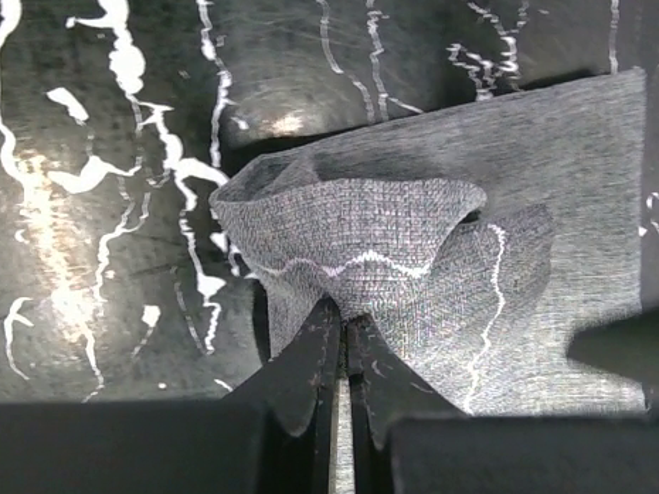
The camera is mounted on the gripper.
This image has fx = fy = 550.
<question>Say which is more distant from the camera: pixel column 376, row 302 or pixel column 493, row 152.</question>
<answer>pixel column 493, row 152</answer>
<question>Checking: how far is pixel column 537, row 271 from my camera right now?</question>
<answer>about 19.0 cm</answer>
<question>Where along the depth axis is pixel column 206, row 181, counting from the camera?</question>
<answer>about 17.3 cm</answer>
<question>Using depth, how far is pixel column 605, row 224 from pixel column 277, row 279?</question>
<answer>about 13.5 cm</answer>
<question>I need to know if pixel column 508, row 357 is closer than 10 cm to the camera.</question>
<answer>no</answer>
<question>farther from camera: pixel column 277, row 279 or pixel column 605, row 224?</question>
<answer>pixel column 605, row 224</answer>
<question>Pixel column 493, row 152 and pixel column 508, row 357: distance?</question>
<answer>about 7.4 cm</answer>
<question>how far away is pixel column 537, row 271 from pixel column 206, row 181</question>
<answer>about 11.6 cm</answer>
